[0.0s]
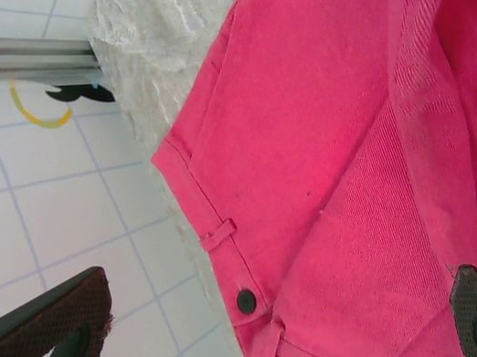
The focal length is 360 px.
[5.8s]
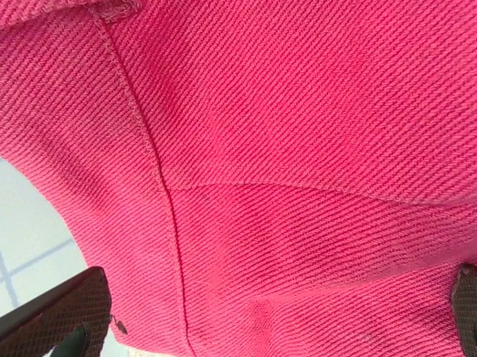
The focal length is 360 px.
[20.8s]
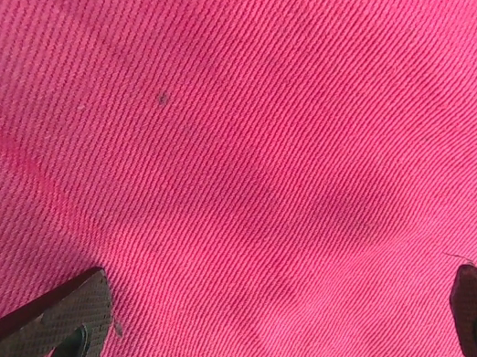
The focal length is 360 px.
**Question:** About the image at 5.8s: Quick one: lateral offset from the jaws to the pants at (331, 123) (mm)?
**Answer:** Right by 12 mm.

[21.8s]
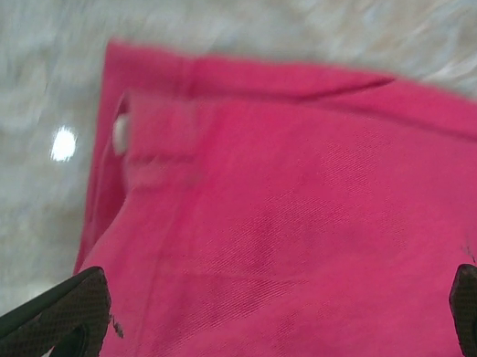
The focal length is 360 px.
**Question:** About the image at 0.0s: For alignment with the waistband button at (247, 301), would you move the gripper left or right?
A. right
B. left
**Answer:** B. left

